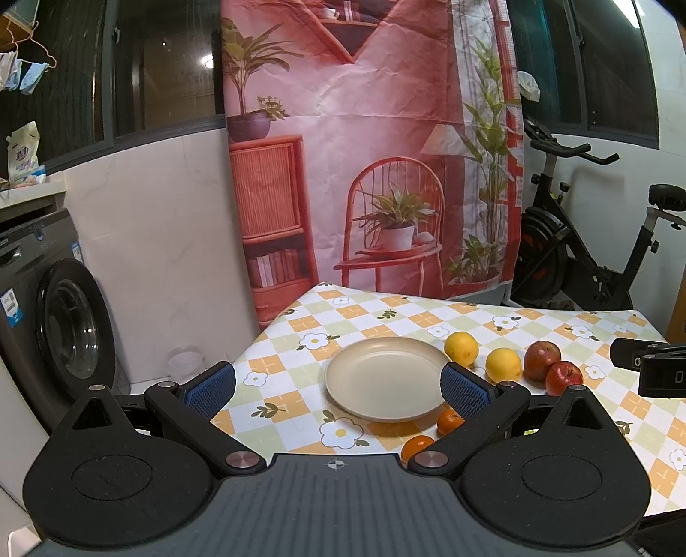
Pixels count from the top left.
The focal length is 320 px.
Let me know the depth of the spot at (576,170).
about 1.26 meters
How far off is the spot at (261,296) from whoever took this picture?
about 1.00 meters
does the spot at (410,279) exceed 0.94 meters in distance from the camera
yes
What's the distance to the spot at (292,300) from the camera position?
about 1.05 meters
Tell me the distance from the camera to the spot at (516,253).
about 1.40 meters
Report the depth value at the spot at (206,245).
about 1.16 meters
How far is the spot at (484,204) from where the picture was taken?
about 1.23 meters
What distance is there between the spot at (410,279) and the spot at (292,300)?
about 0.47 meters
